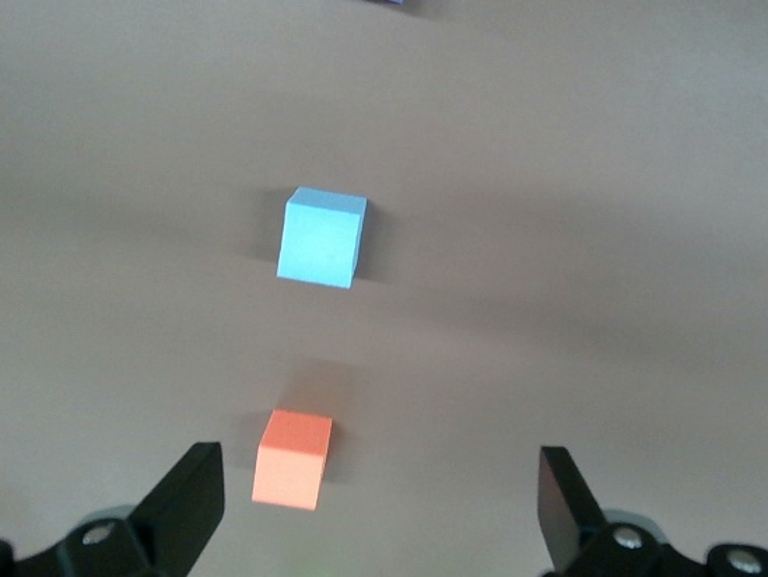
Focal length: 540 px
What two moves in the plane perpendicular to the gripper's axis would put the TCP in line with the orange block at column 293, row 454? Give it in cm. left: 10.5, down: 15.5
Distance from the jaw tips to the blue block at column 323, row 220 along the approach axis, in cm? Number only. 26.5
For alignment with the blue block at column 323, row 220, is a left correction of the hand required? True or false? true
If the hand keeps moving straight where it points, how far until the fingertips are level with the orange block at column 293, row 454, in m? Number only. 0.317
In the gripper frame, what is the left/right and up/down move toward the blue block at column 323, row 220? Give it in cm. left: 6.3, up: 6.1
